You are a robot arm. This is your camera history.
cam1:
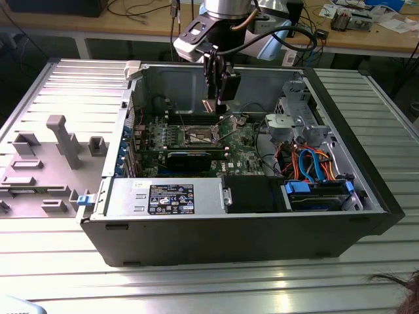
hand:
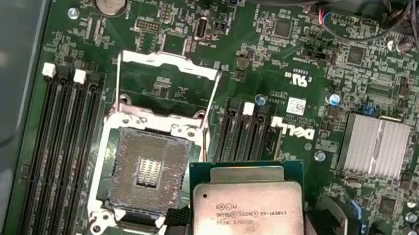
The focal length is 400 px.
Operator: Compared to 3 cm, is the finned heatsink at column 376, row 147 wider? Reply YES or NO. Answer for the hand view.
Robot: YES
